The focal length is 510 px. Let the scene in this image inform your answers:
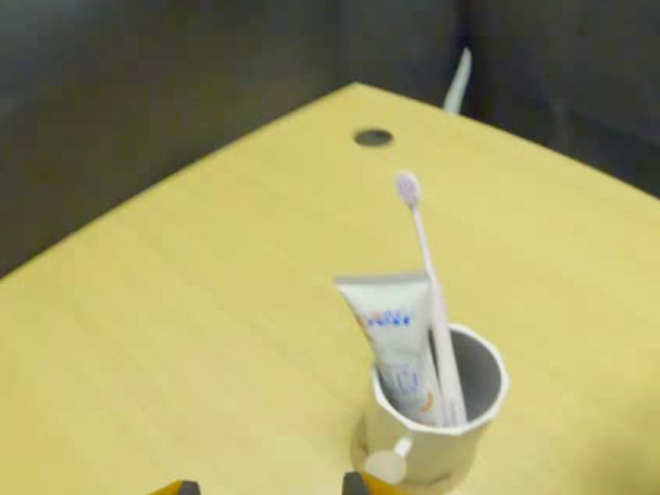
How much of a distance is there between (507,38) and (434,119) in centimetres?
31.0

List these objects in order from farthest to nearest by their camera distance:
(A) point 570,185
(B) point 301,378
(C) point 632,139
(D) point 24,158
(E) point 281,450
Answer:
1. (C) point 632,139
2. (A) point 570,185
3. (D) point 24,158
4. (B) point 301,378
5. (E) point 281,450

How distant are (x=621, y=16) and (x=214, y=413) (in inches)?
35.59

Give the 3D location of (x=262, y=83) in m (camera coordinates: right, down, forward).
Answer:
(-0.093, -0.277, 0.699)

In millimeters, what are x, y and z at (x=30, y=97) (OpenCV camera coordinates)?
(-326, -200, 463)

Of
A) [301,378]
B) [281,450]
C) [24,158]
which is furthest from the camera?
[24,158]

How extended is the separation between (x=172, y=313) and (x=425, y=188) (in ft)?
1.11

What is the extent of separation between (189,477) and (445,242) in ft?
1.18

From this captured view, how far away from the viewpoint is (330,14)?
2.359 ft

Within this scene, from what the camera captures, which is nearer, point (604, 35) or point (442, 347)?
point (442, 347)

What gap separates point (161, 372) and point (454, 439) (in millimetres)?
279

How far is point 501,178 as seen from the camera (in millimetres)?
607

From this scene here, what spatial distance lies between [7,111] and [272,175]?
34.3 cm

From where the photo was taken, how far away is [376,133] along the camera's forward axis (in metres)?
0.71

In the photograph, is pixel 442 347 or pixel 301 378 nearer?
pixel 442 347

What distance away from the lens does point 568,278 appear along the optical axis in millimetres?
470

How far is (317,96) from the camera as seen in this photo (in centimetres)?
79.0

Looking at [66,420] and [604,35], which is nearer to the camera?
[66,420]

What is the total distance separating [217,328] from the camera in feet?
1.48

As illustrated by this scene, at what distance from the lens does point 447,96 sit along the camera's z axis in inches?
41.09

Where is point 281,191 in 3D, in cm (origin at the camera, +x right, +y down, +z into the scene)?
(-5.9, -8.0, 61.3)

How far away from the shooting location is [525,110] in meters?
0.91

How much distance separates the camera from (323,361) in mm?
417
